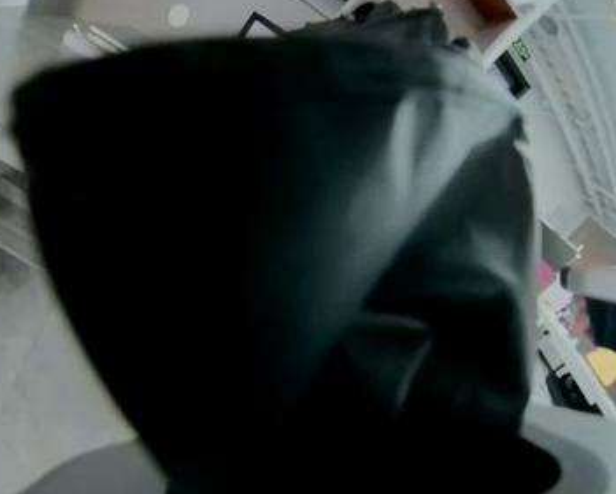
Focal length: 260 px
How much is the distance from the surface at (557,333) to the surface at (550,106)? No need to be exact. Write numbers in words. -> three hundred thirty-six centimetres
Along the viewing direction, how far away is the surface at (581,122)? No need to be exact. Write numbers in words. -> two hundred twenty-seven centimetres
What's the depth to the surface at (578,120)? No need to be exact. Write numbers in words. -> two hundred thirty-three centimetres
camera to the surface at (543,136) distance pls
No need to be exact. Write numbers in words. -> two hundred ninety-eight centimetres
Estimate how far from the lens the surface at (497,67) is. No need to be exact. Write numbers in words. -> two hundred sixty-two centimetres
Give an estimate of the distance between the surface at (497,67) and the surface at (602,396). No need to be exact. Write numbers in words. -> three hundred ninety-six centimetres
